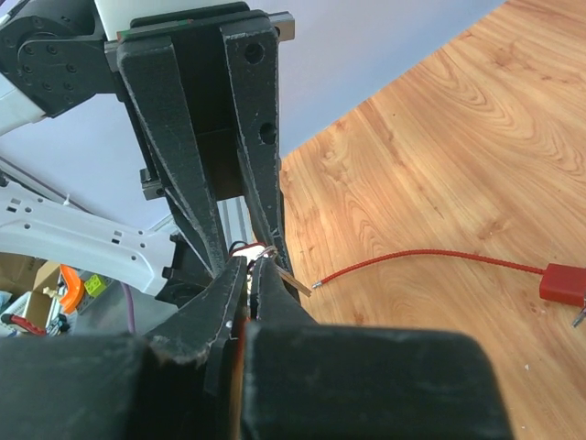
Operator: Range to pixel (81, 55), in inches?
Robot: It's about 8.9in away.
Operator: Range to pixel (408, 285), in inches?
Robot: It's about 17.4in away.
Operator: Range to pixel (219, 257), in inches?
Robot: It's about 6.5in away.
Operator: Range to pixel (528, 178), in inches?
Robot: It's about 17.1in away.
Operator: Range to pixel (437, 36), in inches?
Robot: It's about 25.7in away.
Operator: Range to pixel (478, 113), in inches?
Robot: It's about 20.3in away.
